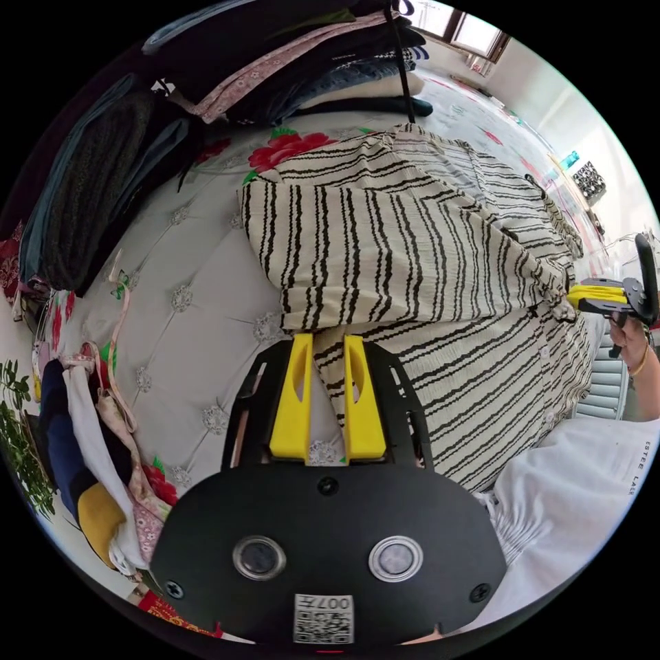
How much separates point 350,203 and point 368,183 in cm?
4.2

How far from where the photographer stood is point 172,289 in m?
0.178

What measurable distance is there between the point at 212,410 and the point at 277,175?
27.6cm

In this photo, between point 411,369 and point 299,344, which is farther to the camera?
point 411,369

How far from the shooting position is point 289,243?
17.7 cm

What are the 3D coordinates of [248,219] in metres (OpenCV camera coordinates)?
(-0.091, -0.125, 0.176)

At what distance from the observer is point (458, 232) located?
0.579 ft

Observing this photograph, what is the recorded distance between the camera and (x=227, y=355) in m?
0.174

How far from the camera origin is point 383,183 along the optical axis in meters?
0.188

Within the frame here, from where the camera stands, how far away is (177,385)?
0.168 meters

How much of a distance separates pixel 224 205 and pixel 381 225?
19.5 centimetres

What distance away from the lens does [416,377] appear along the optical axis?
175 mm

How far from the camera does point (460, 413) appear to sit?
171mm

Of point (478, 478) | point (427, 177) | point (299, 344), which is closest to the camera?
point (299, 344)

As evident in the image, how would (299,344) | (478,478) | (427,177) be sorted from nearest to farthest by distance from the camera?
1. (299,344)
2. (478,478)
3. (427,177)

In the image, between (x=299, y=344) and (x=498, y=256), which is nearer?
(x=299, y=344)

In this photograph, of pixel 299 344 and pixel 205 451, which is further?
pixel 205 451

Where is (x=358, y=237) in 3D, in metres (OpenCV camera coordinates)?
(0.025, -0.096, 0.175)

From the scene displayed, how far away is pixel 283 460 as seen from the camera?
0.059 meters

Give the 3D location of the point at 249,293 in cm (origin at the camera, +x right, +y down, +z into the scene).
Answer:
(-8.2, -4.1, 18.0)

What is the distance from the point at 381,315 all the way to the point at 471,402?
14.2 centimetres

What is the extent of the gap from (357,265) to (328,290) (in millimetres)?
37

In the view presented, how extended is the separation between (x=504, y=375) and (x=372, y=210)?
0.804 feet
